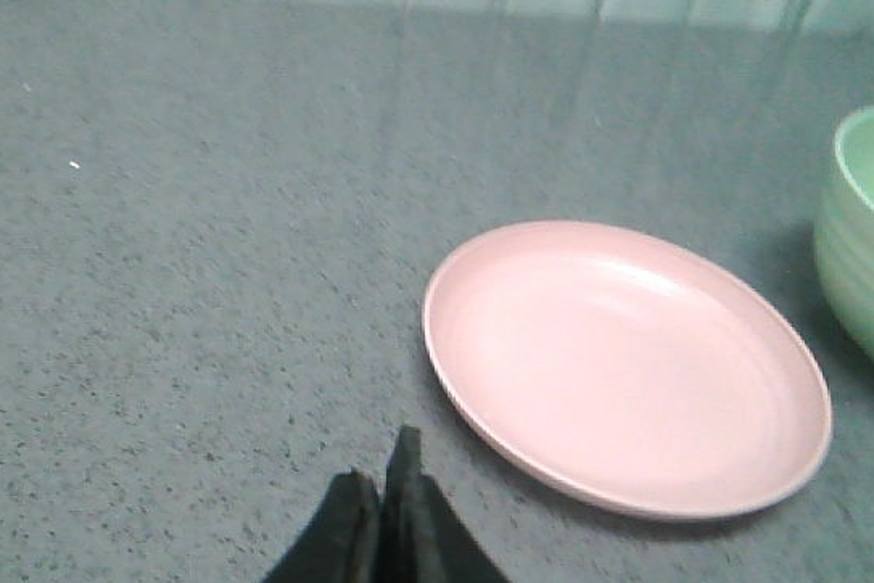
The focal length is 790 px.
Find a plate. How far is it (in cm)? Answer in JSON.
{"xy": [610, 361], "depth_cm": 41.3}
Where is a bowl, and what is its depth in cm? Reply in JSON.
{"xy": [861, 216], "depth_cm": 37.9}
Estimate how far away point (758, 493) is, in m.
0.343
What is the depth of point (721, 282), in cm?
44.0
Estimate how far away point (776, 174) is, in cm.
59.2
